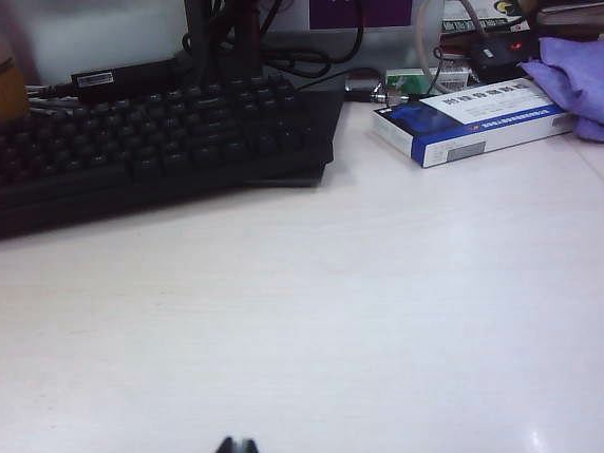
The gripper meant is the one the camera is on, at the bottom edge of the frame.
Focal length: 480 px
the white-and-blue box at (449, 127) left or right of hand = right
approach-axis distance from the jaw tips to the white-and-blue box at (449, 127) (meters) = 0.372
